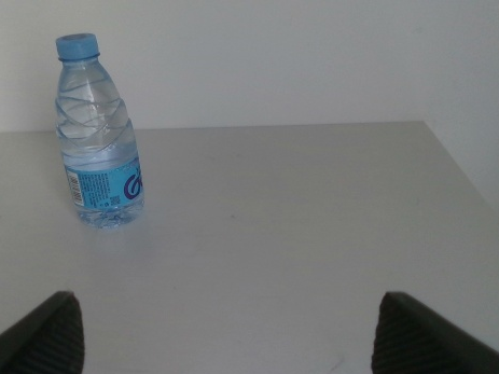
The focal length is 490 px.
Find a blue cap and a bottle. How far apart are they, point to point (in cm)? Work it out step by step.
Blue cap: pixel (77, 46), depth ≈ 36.6 cm
Bottle: pixel (95, 135), depth ≈ 38.7 cm
Offset across the image ≈ 6.4 cm
Depth offset = 38.7 - 36.6 = 2.1 cm
Distance = √(offset across the image² + depth offset²) = √(6.4² + 2.1²) = 6.7 cm
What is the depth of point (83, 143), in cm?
39.0
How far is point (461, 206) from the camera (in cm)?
44.2
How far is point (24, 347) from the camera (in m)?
0.088
